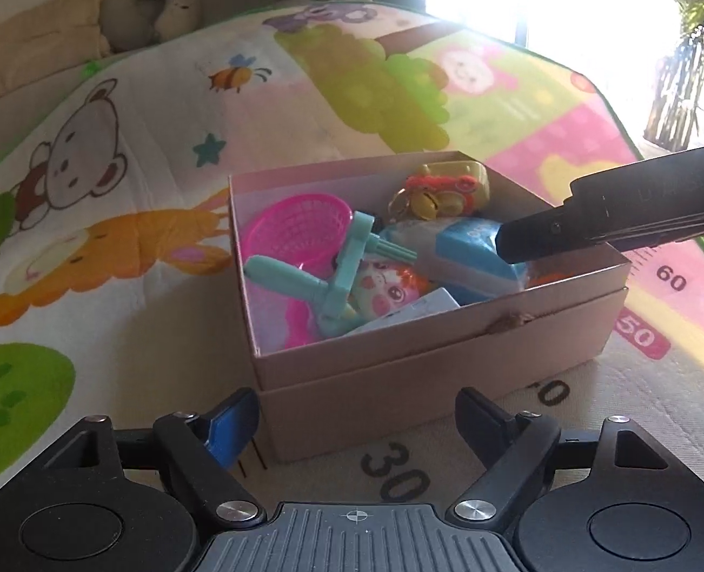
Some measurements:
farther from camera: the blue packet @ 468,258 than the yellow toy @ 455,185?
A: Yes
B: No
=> B
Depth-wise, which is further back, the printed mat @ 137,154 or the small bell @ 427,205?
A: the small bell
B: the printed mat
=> B
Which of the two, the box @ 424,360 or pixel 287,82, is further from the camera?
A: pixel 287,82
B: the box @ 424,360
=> A
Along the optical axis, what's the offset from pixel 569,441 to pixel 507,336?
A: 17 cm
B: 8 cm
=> B
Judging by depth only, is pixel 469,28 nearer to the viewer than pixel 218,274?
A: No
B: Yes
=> A
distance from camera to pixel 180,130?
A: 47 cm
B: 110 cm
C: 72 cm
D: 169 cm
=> A
